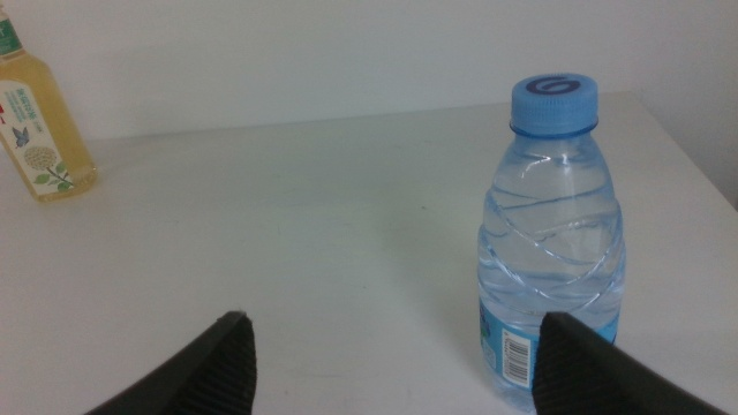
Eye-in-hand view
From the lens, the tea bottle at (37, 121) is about 0.510 metres away.
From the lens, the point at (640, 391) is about 0.082 metres away.
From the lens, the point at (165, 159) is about 0.602 metres away.
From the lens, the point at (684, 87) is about 0.588 metres away.
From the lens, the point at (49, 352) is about 0.352 metres away.
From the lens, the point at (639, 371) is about 0.088 metres away.
